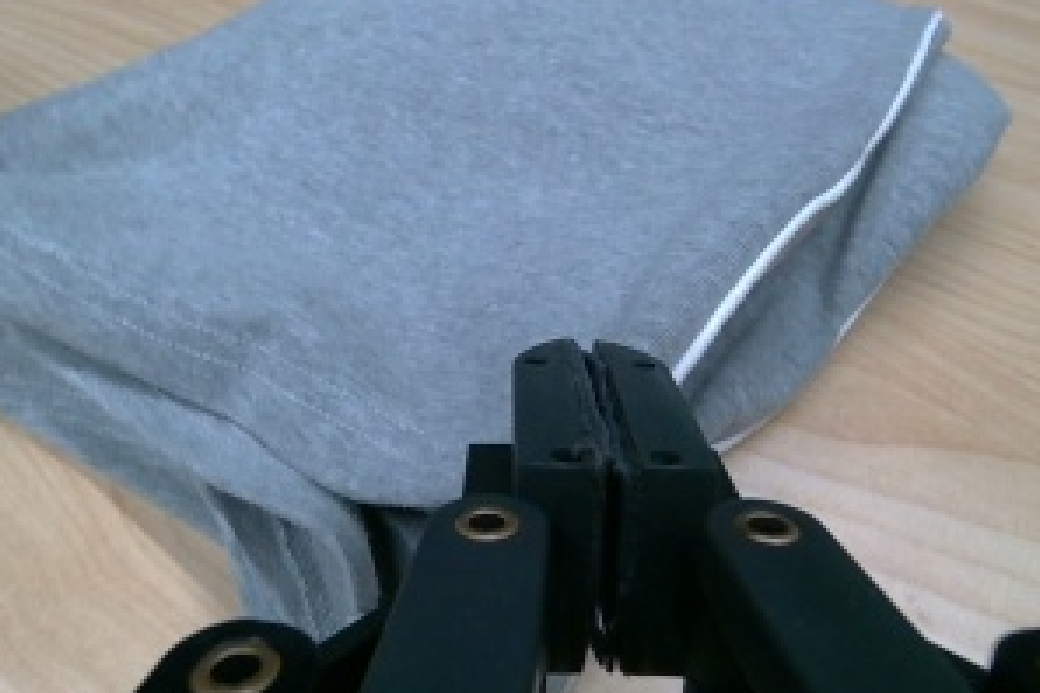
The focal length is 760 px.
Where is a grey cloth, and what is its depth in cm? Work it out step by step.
Location: (229, 260)
Opposite edges: (36, 429), (943, 29)
Size in the image = √((943 - 36)² + (429 - 29)²) = 991 px
Physical size ≈ 26.8 cm
Depth = focal length · physical size / size in the image = 760 · 26.8 / 991 = 20.6 cm
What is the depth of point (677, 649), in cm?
8.0
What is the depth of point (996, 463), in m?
0.18
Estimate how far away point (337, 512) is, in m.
0.16
